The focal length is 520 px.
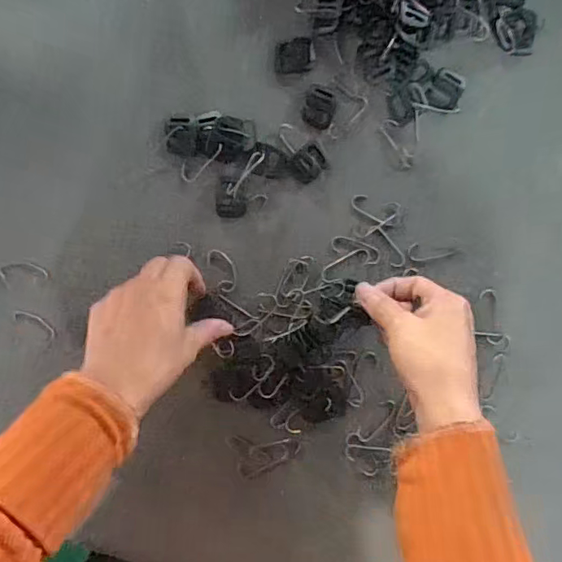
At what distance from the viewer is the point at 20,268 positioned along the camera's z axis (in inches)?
16.34

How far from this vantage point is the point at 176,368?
1.157 ft

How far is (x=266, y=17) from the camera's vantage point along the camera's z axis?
0.415 m

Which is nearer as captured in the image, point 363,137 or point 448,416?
point 448,416

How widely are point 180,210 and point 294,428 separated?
0.204m

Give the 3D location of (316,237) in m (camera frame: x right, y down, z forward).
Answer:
(0.030, -0.036, 0.432)

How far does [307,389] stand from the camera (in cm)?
43.2

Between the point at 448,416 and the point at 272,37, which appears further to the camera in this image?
the point at 272,37

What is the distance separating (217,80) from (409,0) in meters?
0.163

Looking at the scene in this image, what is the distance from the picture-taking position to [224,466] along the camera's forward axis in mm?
465

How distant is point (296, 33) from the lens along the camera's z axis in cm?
41.7

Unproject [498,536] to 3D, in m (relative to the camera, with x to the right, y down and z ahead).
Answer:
(0.113, 0.133, 0.273)

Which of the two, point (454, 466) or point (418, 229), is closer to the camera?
point (454, 466)

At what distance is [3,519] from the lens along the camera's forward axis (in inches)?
10.05

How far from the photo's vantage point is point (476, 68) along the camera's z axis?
16.86 inches

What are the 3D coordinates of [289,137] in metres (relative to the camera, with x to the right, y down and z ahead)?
(0.007, -0.117, 0.424)

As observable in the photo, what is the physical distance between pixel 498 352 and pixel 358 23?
0.298 m

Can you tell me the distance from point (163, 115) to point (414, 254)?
236mm

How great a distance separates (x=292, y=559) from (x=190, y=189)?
32.6 cm

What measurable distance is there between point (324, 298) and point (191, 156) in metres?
0.159

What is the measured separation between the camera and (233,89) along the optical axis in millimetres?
418
